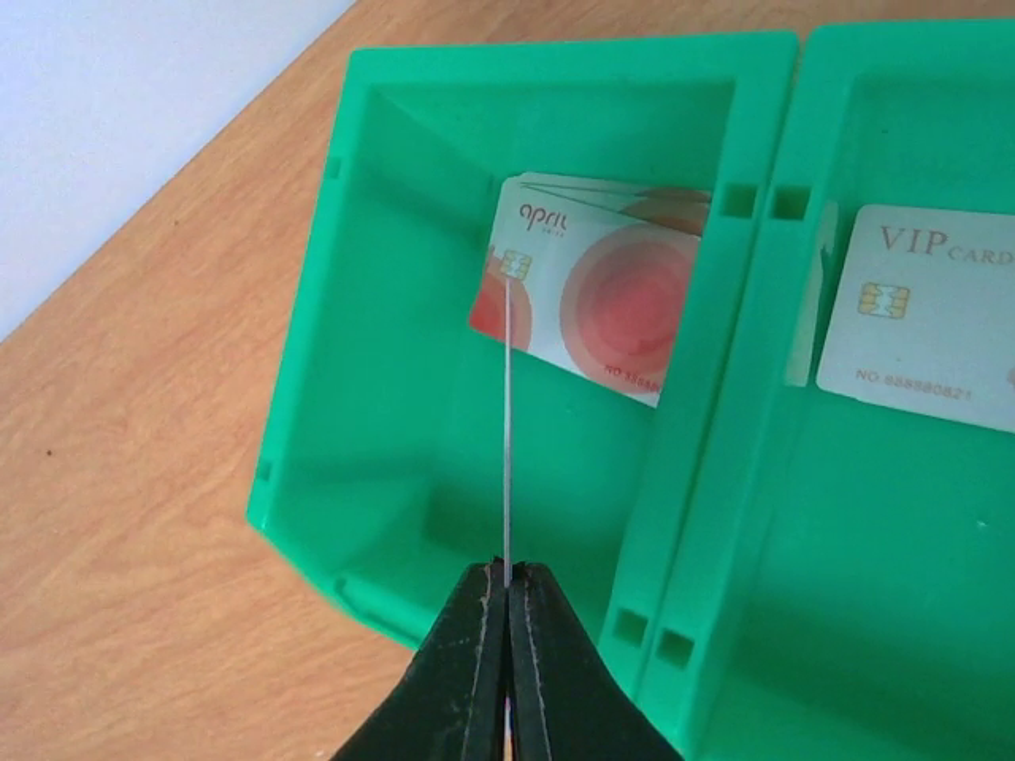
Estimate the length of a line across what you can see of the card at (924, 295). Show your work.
Actual size ≈ 5.5 cm
Opposite edges: (915, 411), (932, 209)
Apparent size = √((932 - 915)² + (411 - 209)²) = 203 px
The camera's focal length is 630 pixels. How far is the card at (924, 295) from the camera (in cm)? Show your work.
Depth = focal length × actual size / apparent size = 630 × 5.5 / 203 = 17.1 cm
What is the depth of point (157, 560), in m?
0.323
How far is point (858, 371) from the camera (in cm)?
17.3
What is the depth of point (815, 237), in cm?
11.7
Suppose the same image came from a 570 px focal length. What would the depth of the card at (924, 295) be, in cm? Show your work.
Depth = focal length × actual size / apparent size = 570 × 5.5 / 203 = 15.4 cm
